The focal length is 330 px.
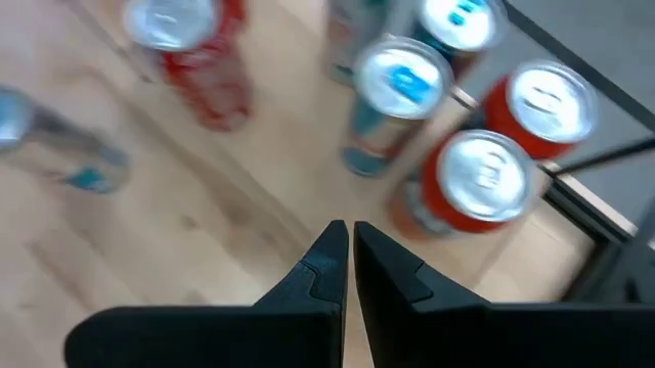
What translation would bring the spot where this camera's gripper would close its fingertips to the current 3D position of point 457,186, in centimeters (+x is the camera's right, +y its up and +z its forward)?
(6.5, 1.5, 7.8)

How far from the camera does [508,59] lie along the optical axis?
137.6 centimetres

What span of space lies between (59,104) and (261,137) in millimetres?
244

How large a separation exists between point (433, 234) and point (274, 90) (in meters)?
0.20

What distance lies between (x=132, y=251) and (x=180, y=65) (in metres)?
0.22

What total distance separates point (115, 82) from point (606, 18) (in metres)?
1.91

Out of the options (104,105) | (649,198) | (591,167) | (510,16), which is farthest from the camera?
(510,16)

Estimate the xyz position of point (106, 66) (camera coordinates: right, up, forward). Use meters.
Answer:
(-0.251, 0.132, 0.380)

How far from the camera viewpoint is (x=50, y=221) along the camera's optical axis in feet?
1.11

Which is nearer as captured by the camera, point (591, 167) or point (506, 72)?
point (591, 167)

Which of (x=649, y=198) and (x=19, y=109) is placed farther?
(x=649, y=198)

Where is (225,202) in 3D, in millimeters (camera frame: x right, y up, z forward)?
(-104, -23, 348)

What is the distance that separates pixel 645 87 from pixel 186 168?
1.82 meters

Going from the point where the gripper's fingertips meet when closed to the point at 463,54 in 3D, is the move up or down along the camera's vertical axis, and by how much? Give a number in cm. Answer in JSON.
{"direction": "up", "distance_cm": 9.4}

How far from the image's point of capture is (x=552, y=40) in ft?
4.60

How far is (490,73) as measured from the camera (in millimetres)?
1359

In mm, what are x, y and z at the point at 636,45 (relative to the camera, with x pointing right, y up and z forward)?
(1333, 579, 1407)

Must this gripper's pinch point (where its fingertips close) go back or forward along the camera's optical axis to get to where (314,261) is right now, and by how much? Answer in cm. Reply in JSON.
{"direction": "back", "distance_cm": 3.4}

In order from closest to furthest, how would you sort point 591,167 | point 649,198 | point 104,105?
point 591,167
point 104,105
point 649,198

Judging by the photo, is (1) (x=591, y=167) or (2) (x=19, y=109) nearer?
(2) (x=19, y=109)

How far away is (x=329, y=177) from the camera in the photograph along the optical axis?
1.023 ft

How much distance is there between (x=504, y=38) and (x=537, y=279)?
1.39 m

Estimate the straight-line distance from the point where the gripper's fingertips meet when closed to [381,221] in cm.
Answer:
19.9

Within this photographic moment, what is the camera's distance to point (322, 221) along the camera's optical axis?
303 millimetres

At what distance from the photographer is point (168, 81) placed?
228mm

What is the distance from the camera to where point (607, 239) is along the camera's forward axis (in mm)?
336

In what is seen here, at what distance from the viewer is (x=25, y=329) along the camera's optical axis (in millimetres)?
313
